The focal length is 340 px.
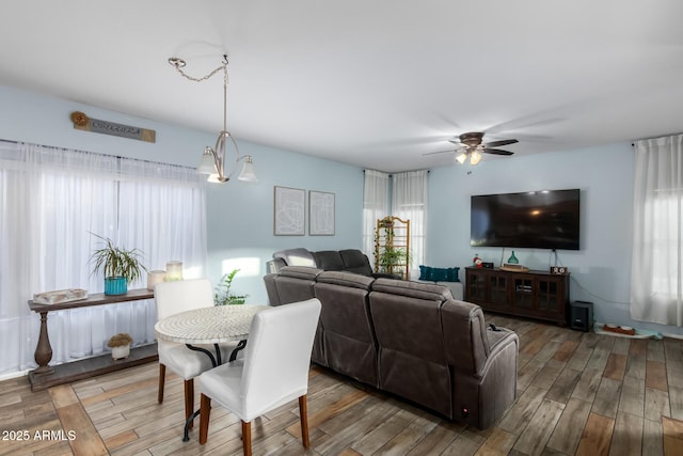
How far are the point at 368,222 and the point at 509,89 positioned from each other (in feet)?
13.5

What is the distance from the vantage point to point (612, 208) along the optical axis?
4.77 meters

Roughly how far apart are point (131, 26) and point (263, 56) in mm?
813

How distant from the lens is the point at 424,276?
6102mm

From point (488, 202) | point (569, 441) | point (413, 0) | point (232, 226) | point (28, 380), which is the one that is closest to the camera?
point (413, 0)

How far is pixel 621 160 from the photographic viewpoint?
15.3 ft

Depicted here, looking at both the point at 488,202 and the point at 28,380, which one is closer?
the point at 28,380

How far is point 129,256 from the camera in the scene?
3.60 m

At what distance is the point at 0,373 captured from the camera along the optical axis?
118 inches

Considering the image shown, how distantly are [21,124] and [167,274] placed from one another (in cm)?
188

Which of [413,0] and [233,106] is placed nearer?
[413,0]

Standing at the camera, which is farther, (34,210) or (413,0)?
(34,210)

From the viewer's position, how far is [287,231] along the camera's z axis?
5.30m

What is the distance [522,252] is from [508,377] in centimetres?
356

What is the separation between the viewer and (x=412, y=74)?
8.81ft

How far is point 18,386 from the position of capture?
289 centimetres

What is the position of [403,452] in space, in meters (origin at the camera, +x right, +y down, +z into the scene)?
(0.38, 1.38, 2.06)

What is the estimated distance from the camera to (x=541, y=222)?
525 cm

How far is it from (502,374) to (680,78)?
275 centimetres

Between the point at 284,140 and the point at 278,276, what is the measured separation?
2.18 meters

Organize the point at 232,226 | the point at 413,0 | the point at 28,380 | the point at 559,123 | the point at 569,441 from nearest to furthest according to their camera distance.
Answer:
the point at 413,0 → the point at 569,441 → the point at 28,380 → the point at 559,123 → the point at 232,226

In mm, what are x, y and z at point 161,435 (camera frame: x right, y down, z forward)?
(-1190, 1370, 2219)

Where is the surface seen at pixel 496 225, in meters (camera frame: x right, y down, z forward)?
(2.65, -0.04, 5.71)
